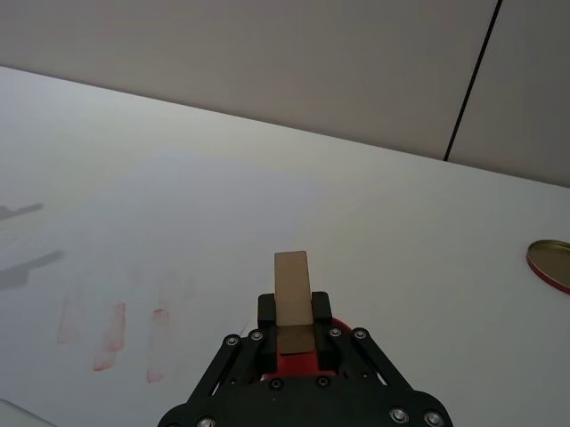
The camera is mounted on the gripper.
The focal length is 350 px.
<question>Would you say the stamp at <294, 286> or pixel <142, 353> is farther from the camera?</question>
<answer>Pixel <142, 353>.</answer>
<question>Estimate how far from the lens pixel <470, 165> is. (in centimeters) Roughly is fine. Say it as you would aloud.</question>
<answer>Forty-four centimetres.</answer>
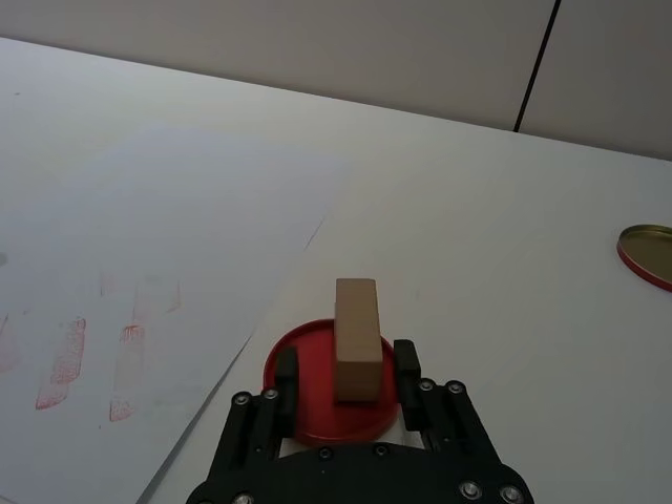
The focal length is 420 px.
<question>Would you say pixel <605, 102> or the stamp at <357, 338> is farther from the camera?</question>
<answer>Pixel <605, 102>.</answer>
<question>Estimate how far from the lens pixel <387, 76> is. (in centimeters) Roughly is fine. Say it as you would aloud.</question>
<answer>Forty-three centimetres.</answer>
